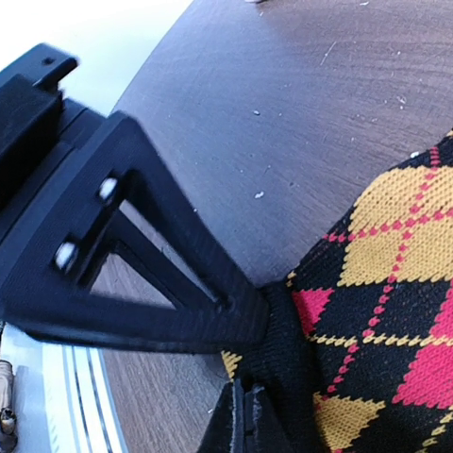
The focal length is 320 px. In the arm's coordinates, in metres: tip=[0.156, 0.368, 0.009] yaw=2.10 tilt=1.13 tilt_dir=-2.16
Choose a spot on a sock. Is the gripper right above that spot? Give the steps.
Sock: pixel (408, 351)
Where the gripper would land: (270, 395)
Gap right in the image ~ 0.051 m
Gap up in the image ~ 0.007 m
Image right, in the arm's axes = (cos(yaw), sin(yaw)) = (cos(2.10), sin(2.10)) = (-0.505, 0.863)
Image up, in the arm's axes = (-sin(yaw), cos(yaw)) = (-0.863, -0.505)
Move = gap right * image right + gap up * image up = 0.051 * (-0.505, 0.863) + 0.007 * (-0.863, -0.505) = (-0.032, 0.040) m
Target = tip + move = (0.156, 0.368) + (-0.032, 0.040) = (0.124, 0.408) m
Length of the move = sqrt((-0.032)**2 + 0.040**2) = 0.051 m
Lined up (within 0.02 m)? 0.051 >= 0.02, so no
